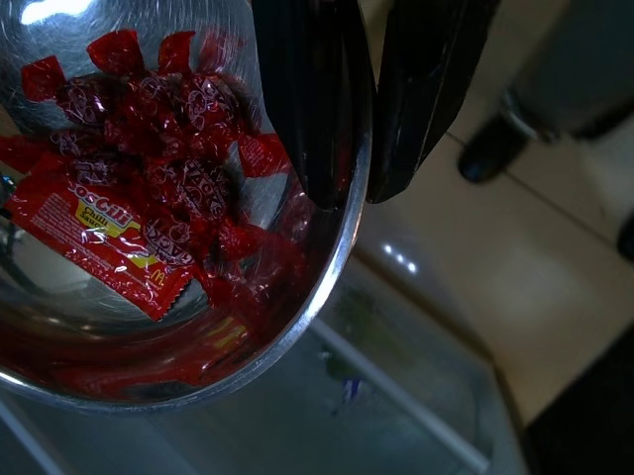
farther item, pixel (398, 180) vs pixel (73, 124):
pixel (73, 124)
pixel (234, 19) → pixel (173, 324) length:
4.3 inches
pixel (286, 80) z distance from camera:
2.6 inches
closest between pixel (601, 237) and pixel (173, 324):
pixel (173, 324)
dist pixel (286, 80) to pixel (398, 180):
1.2 inches
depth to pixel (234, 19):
5.1 inches
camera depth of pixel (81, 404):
4.7 inches
